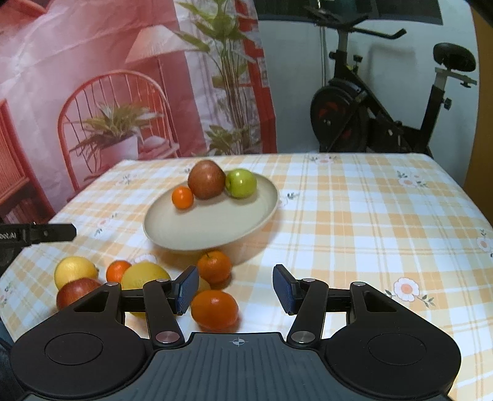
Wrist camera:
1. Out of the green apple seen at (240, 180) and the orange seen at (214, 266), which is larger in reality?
the green apple
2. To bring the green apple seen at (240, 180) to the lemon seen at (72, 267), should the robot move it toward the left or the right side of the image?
left
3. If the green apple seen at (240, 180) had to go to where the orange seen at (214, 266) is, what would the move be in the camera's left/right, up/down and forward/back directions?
28 mm to the left, 103 mm down, 106 mm back
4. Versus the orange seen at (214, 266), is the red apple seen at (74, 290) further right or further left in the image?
left
